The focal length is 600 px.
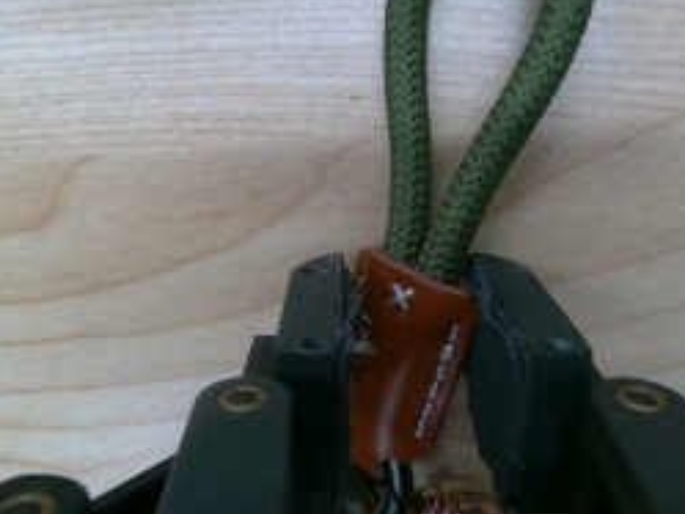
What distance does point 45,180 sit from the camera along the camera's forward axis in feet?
0.391

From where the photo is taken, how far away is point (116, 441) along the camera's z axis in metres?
0.128

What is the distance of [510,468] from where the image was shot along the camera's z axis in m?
0.074

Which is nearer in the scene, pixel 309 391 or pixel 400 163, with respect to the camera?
pixel 309 391

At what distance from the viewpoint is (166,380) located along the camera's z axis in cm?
12.3

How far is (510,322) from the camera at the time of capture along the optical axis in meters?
0.074

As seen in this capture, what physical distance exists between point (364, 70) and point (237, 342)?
0.057m

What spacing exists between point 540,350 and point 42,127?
0.330 feet

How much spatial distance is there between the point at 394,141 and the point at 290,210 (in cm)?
2.4

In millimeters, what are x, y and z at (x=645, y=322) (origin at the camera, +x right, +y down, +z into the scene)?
(55, 12, 106)

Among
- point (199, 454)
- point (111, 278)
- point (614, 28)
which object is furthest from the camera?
point (111, 278)

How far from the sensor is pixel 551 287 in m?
0.108

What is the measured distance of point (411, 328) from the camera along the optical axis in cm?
8.4

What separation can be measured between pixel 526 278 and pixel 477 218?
1.1cm

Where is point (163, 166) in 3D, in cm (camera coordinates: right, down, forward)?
(-3.4, -1.7, 11.5)

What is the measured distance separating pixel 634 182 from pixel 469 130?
3.0cm

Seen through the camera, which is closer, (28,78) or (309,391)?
(309,391)

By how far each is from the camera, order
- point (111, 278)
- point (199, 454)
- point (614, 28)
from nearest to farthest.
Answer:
point (199, 454) < point (614, 28) < point (111, 278)

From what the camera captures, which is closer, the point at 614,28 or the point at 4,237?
the point at 614,28

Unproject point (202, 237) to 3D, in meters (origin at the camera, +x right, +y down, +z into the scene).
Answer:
(-0.027, -0.004, 0.116)

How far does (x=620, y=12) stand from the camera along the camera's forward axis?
9.8cm

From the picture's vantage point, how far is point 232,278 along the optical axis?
117mm
